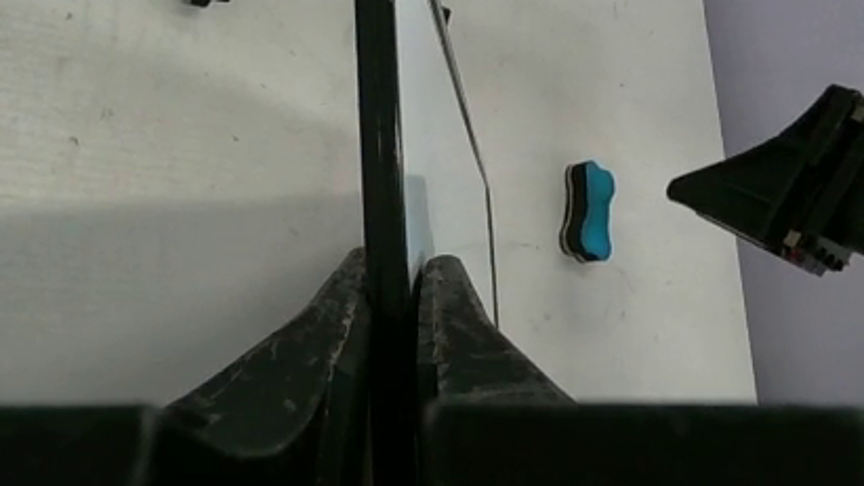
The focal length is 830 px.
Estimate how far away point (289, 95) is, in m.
0.440
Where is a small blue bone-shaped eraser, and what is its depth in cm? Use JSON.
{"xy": [589, 186], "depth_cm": 60.6}
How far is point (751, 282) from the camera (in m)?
0.855
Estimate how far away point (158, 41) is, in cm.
38.8
